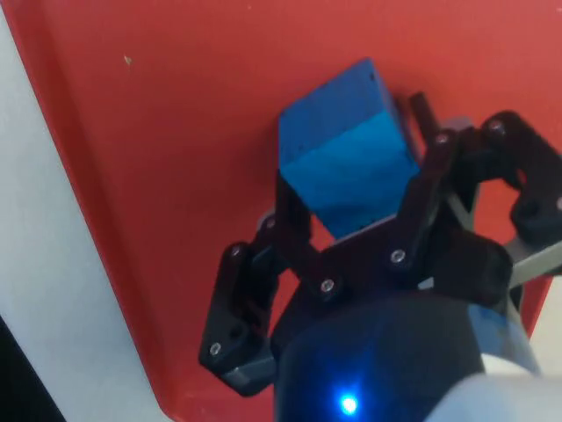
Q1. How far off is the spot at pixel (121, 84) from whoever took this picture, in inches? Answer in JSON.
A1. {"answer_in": 9.8}

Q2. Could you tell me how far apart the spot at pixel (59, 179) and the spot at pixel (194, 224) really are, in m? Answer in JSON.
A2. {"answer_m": 0.075}

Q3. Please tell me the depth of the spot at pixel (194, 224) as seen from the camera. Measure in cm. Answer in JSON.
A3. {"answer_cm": 30.4}

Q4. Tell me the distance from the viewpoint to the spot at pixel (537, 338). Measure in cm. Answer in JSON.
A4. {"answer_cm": 37.8}

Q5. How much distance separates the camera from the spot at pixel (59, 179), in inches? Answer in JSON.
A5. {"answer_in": 11.3}

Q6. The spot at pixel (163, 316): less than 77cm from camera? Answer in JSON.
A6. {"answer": true}

